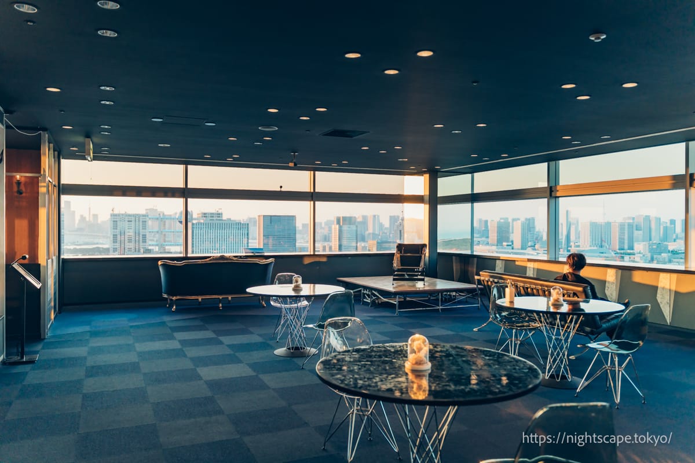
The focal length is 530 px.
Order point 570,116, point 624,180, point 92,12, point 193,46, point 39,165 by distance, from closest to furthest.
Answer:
1. point 92,12
2. point 193,46
3. point 570,116
4. point 39,165
5. point 624,180

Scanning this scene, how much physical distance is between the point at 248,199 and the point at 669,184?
8108 mm

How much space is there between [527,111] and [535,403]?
3.42 m

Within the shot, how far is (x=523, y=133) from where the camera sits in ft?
25.5

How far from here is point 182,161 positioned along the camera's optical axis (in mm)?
10945

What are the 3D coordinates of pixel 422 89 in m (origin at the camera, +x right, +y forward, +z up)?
(0.76, 5.39, 1.44)

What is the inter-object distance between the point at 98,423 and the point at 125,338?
3.41 m

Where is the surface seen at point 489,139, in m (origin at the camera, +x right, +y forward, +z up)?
(2.22, 8.32, 1.45)

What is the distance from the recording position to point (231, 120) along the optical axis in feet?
22.7

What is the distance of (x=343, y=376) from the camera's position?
8.50 feet

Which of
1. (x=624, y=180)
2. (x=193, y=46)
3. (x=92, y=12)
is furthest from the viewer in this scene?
(x=624, y=180)

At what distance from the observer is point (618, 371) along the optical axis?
459 centimetres

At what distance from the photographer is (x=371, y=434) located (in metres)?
3.83

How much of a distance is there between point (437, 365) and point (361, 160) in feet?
26.9

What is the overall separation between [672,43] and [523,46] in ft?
3.58

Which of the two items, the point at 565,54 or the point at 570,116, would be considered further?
the point at 570,116

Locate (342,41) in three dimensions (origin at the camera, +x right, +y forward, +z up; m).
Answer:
(-0.04, 4.03, 1.44)

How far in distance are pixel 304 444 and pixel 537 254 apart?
8611 mm

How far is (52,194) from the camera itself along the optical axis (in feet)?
28.2

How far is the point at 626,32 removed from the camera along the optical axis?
378 cm

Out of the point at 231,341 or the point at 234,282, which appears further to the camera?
the point at 234,282

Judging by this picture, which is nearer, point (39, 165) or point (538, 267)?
point (39, 165)

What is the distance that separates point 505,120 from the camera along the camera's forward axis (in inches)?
269
